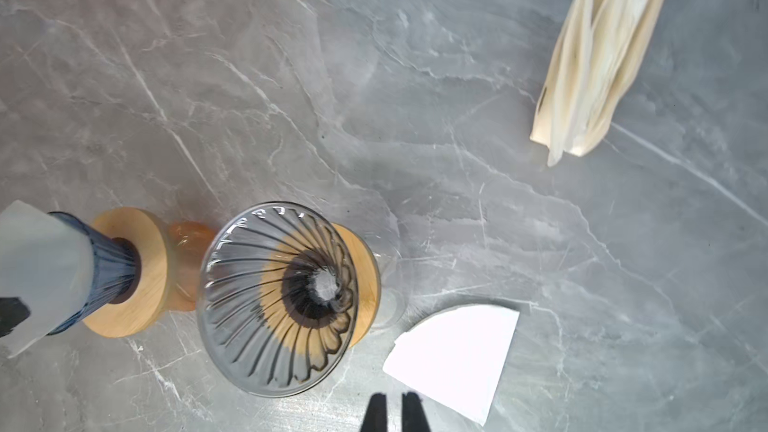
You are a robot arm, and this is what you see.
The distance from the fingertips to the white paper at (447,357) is 267mm.
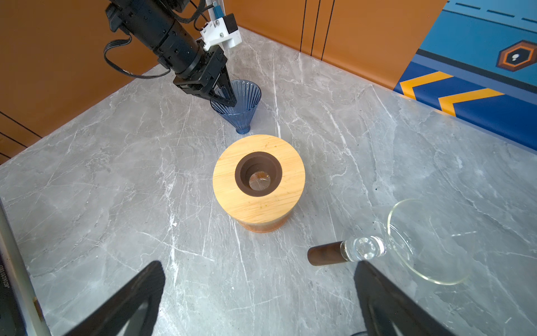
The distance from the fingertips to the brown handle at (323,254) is 160mm.
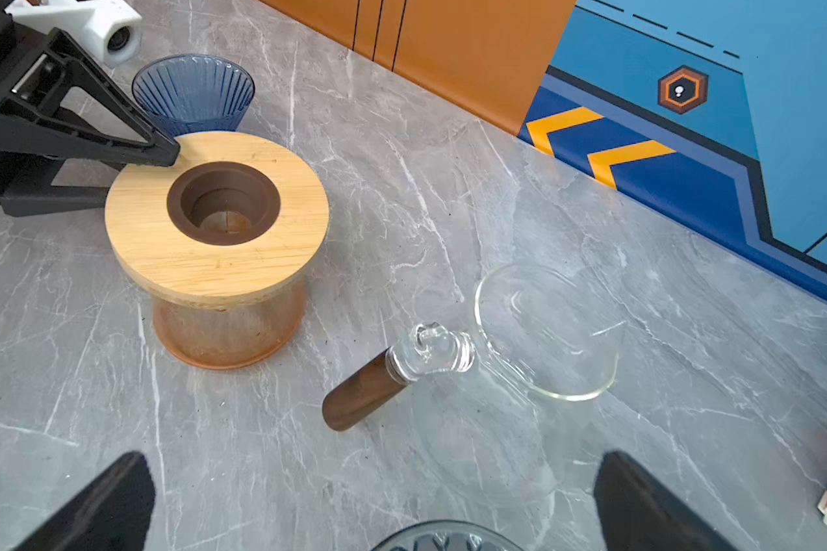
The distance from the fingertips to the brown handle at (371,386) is 135mm.
